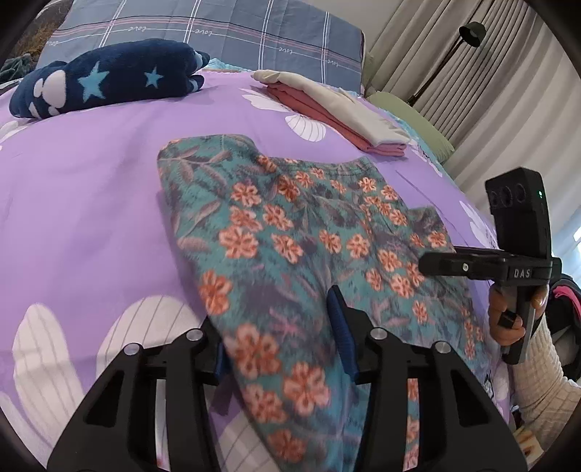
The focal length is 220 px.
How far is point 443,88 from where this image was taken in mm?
787

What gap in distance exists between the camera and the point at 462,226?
279mm

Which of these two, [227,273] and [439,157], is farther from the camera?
[439,157]

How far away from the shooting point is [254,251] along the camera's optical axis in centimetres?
10.8

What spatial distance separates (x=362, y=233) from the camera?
0.509 ft

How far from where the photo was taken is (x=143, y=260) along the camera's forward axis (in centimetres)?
10.4

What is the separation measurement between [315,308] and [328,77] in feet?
3.549

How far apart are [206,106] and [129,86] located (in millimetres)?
110

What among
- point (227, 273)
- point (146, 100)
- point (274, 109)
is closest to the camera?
point (227, 273)

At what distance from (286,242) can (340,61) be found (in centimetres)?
114.8

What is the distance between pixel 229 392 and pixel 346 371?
53 millimetres

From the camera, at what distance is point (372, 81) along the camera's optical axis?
1.161 metres

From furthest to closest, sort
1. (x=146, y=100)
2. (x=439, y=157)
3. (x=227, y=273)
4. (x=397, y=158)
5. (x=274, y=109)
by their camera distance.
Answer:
(x=439, y=157) > (x=397, y=158) > (x=274, y=109) > (x=146, y=100) > (x=227, y=273)

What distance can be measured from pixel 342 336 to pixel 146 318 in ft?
0.302

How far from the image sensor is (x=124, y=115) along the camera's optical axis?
162mm

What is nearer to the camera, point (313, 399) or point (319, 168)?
point (313, 399)

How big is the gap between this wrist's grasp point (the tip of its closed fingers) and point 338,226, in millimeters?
59

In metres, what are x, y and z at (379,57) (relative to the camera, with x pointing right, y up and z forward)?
(0.619, 1.205, 1.055)

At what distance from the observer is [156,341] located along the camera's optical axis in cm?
8.3

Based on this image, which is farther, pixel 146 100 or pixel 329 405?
pixel 146 100

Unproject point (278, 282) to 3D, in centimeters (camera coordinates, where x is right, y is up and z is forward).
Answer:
(-0.5, -2.2, 10.2)

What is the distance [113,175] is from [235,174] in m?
0.095

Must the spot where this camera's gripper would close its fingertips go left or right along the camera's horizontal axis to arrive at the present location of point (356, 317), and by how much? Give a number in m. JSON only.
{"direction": "right", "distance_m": 0.030}

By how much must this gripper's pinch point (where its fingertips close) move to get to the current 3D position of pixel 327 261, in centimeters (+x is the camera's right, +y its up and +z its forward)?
(2.3, 2.0, 0.0)

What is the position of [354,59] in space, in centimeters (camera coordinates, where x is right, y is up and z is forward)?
(35.0, 92.5, 86.2)

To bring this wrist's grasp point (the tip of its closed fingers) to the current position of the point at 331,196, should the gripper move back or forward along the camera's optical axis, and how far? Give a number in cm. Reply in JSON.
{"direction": "forward", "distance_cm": 5.3}

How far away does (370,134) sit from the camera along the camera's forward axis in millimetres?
276
